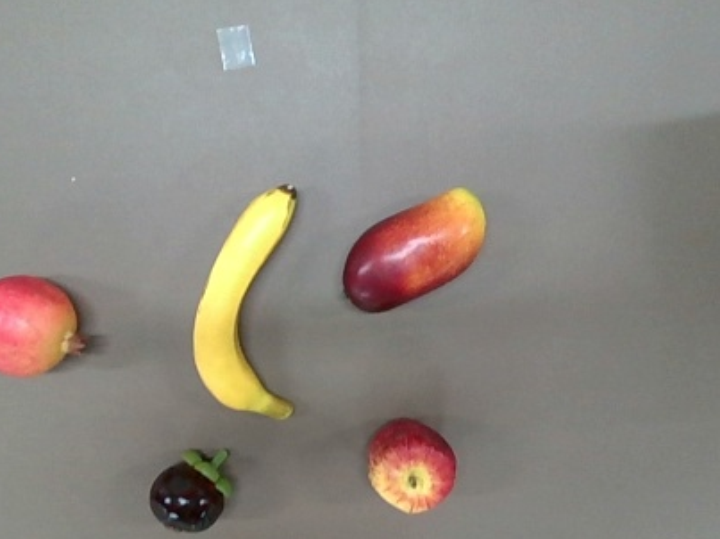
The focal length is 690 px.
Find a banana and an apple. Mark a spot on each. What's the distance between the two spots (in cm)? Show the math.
Banana: at (222, 311), depth ≈ 53.9 cm
Apple: at (411, 464), depth ≈ 54.0 cm
Difference in the image plane ≈ 19.0 cm
Depth difference = 54.0 − 53.9 = 0.1 cm
Distance = √(difference in the image plane² + depth difference²) = √(19.0² + 0.1²) = 19.0 cm
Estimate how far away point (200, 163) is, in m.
0.54
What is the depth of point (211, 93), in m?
0.53
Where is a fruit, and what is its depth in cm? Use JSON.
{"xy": [186, 497], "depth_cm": 55.6}
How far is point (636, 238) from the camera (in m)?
0.56
